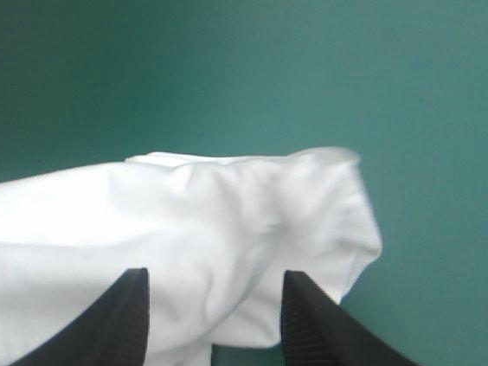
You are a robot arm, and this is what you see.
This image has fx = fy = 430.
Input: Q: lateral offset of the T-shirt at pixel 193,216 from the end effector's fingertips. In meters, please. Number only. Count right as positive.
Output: -0.009
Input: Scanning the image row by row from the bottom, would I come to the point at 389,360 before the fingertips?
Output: yes
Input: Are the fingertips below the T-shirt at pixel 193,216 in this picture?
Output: yes
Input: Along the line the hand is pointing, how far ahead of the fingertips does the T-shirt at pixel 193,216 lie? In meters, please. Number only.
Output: 0.071
